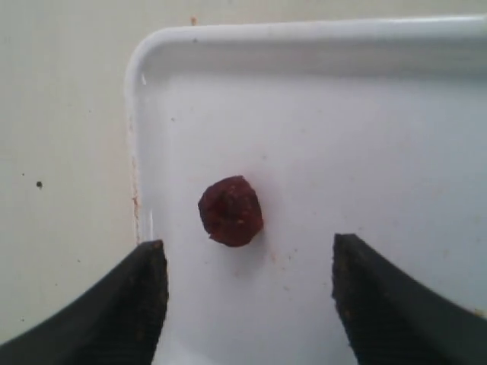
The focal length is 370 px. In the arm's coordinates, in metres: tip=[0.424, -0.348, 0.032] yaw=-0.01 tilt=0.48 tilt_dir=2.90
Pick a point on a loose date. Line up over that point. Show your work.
Loose date: at (230, 211)
Spot straight below the gripper: (296, 214)
Error right in the image ~ -0.023 m
Error up in the image ~ 0.003 m
Image right, in the arm's axes = (cos(yaw), sin(yaw)) = (cos(-0.01), sin(-0.01)) = (1.000, -0.010)
Image up, in the arm's axes = (-sin(yaw), cos(yaw)) = (0.010, 1.000)
Move = error right * image right + error up * image up = -0.023 * (1.000, -0.010) + 0.003 * (0.010, 1.000) = (-0.023, 0.003) m
New position = tip + move = (0.424, -0.348) + (-0.023, 0.003) = (0.401, -0.345) m
Distance to move = sqrt((-0.023)**2 + 0.003**2) = 0.023 m
Lined up already (within 0.02 m)? 0.023 >= 0.02, so no
